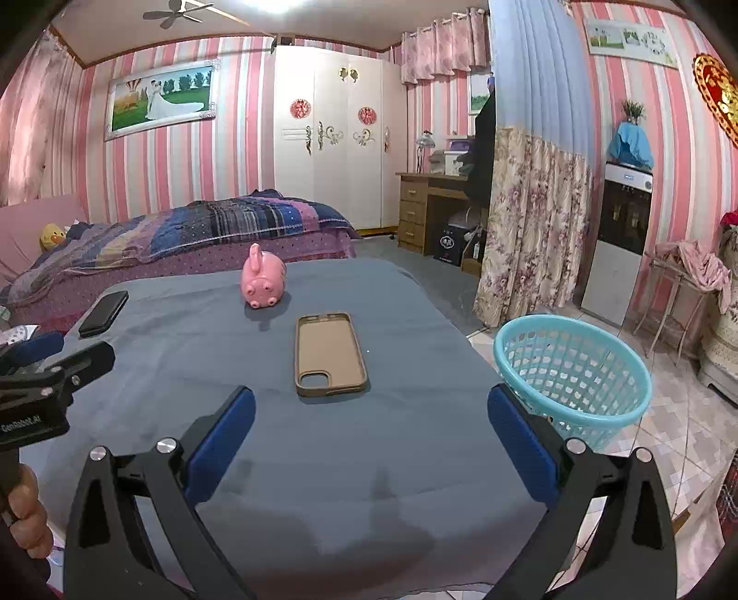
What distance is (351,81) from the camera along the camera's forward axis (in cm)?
234.2

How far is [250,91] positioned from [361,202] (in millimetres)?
1904

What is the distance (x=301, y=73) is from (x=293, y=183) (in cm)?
120.2

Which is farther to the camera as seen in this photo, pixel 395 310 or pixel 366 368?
pixel 395 310

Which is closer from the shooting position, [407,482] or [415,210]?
[407,482]

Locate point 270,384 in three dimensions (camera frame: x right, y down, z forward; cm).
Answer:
(-10.6, 8.6, 27.9)

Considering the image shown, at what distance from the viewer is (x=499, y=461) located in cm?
19.3

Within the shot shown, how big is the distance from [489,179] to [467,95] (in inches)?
54.90

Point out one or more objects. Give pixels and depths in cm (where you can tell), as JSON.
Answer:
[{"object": "light blue mesh basket", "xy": [574, 372]}, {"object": "flowered curtain", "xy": [531, 222], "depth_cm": 110.6}, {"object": "water dispenser", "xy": [623, 240]}, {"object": "brown phone case", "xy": [330, 354], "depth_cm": 32.7}, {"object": "table", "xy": [392, 439], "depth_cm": 22.3}, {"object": "pink pig toy", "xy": [263, 282], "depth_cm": 41.2}]

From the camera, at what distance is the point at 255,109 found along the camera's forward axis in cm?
245.3

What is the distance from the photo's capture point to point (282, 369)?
30.3 cm

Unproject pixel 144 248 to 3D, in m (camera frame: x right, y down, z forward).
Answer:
(-1.012, -0.244, 0.959)

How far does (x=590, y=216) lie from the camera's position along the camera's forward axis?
4.814 feet

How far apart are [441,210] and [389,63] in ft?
6.55

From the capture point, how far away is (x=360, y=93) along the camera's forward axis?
2453 millimetres

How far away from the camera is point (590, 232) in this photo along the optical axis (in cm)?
147.6

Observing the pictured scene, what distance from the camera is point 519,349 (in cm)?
40.9

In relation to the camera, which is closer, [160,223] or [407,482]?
[407,482]
